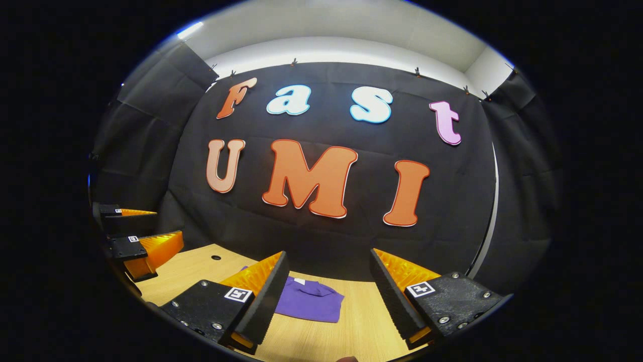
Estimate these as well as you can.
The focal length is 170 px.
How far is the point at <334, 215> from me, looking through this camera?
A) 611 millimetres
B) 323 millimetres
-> A) 611 millimetres
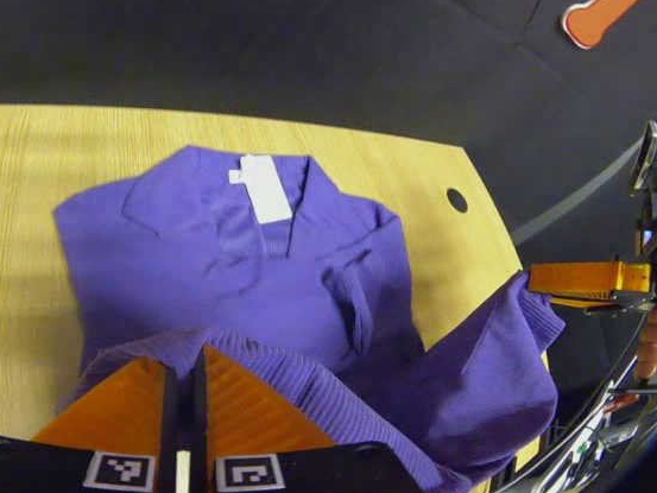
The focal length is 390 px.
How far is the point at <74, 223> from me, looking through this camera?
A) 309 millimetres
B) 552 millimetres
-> A) 309 millimetres
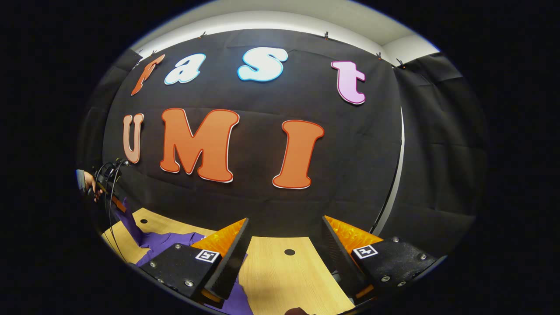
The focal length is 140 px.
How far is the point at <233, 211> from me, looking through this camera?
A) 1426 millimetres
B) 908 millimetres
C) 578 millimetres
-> C) 578 millimetres
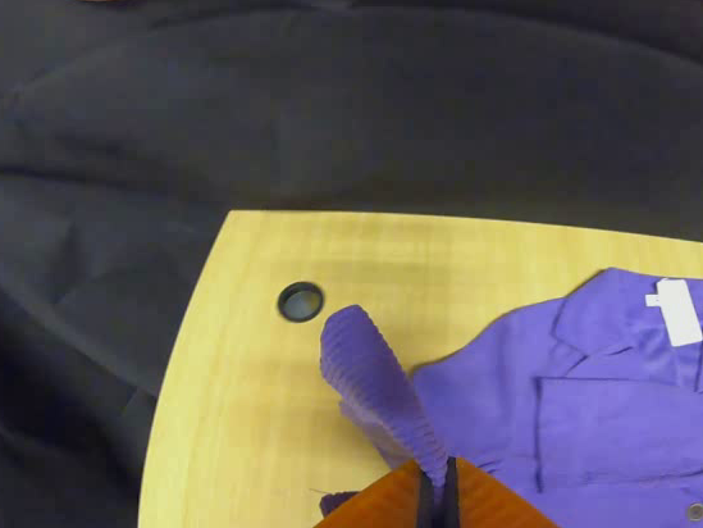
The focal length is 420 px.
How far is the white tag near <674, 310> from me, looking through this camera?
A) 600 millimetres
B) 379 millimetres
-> B) 379 millimetres
